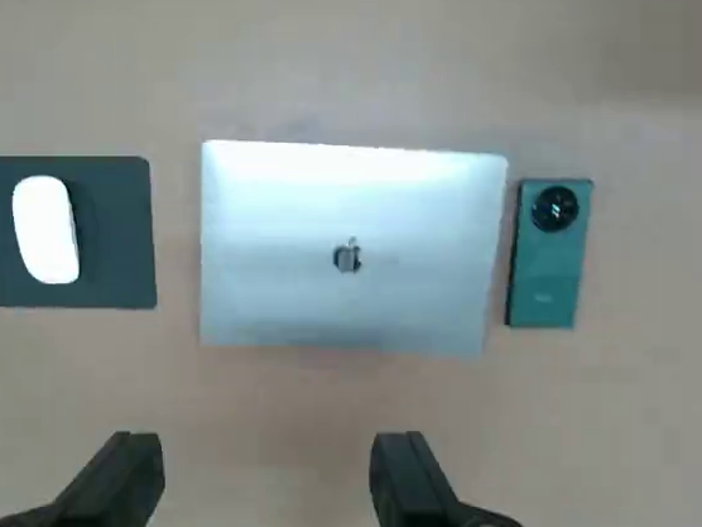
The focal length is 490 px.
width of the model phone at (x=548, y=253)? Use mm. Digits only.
75

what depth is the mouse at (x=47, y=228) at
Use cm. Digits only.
50.6

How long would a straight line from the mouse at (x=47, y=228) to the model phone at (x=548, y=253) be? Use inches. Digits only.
20.5

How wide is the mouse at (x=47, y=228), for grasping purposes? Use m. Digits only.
0.063

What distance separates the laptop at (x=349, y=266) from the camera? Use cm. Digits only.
51.1

